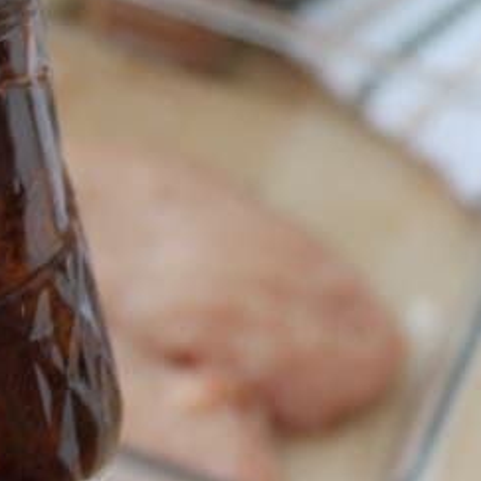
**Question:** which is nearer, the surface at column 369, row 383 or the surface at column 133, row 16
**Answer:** the surface at column 369, row 383

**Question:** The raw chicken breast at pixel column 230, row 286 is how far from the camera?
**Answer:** 48.8 cm

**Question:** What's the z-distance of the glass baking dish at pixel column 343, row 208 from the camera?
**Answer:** 53.5 cm

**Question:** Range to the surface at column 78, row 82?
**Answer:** 55.9 cm

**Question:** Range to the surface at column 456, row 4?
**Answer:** 54.4 cm

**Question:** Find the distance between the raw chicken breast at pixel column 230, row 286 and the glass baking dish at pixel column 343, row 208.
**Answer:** 6.1 cm

